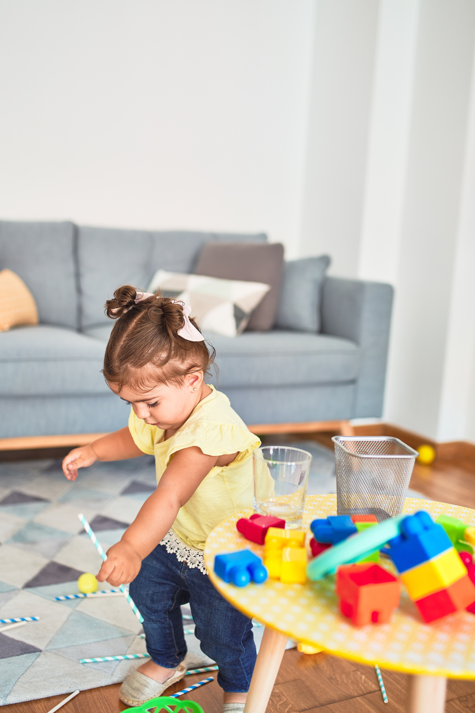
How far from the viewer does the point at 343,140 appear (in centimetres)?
288

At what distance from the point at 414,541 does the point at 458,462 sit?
210cm

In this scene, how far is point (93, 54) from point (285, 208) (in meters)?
1.12

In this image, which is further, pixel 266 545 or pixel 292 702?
pixel 292 702

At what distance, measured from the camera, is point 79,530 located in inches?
64.6

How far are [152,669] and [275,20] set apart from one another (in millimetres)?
2908

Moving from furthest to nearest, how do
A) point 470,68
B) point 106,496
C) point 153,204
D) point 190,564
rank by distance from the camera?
1. point 153,204
2. point 470,68
3. point 106,496
4. point 190,564

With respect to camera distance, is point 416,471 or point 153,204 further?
point 153,204

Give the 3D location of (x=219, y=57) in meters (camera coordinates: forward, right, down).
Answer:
(2.96, -0.08, -1.36)

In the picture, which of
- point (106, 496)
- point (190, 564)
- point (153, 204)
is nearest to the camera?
point (190, 564)

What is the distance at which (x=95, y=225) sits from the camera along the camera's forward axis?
2.81 meters

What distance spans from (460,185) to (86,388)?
5.11 ft

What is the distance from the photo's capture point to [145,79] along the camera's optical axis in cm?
281

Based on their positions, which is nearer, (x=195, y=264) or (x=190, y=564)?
(x=190, y=564)

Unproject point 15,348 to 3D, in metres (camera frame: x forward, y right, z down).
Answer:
(1.83, -0.63, -0.02)

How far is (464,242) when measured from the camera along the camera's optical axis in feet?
8.02

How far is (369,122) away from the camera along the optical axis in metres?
2.68

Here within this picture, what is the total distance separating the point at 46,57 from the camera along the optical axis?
8.63 feet

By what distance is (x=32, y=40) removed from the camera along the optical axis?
103 inches

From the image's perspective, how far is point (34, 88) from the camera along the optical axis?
263 centimetres

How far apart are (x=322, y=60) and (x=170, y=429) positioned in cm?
257

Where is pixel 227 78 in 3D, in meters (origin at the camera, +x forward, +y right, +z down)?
(2.98, -0.05, -1.28)

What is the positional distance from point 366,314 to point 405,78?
1.09m
